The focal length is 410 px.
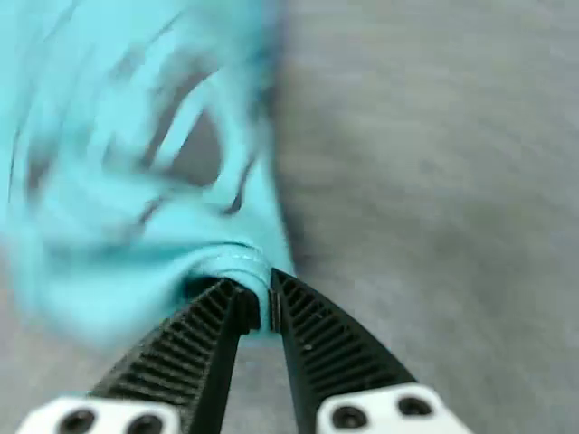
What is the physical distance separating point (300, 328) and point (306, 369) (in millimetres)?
14

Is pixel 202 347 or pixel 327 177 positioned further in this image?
pixel 327 177

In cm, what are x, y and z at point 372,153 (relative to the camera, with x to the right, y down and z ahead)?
(6.7, -4.1, 29.3)

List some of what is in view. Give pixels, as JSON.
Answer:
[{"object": "teal shirt", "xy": [109, 181]}]

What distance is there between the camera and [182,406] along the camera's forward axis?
76mm

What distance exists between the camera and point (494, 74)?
30.0 cm

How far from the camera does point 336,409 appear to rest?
0.073 metres

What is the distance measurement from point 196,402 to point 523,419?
0.256 m

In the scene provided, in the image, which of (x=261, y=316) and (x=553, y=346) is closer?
(x=261, y=316)

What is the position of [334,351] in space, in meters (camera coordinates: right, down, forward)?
(0.013, 0.031, 0.092)

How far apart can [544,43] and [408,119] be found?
118mm

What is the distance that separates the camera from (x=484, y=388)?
0.845ft

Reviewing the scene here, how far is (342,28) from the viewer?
31.3 centimetres

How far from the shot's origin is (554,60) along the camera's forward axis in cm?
30.1

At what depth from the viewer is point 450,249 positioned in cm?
27.8

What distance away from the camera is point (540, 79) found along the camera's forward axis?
0.980ft

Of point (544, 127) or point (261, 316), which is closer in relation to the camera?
point (261, 316)

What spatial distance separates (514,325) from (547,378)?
3.6cm
